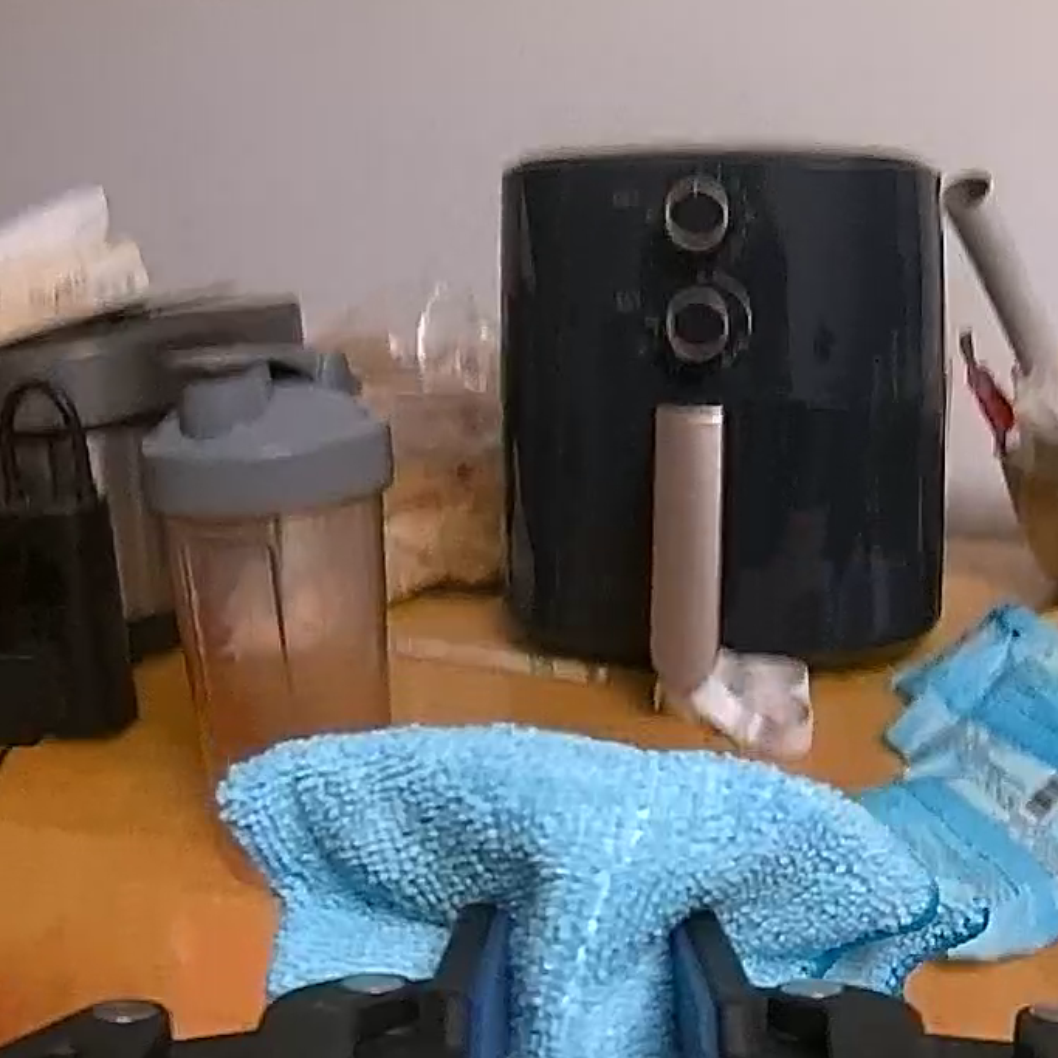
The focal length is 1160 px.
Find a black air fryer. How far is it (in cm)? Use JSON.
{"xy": [722, 333], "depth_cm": 56.9}
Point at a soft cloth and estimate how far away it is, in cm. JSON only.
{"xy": [377, 837], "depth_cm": 12.9}
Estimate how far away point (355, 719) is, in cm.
44.1
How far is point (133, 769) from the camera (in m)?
0.557
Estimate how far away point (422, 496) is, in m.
0.917
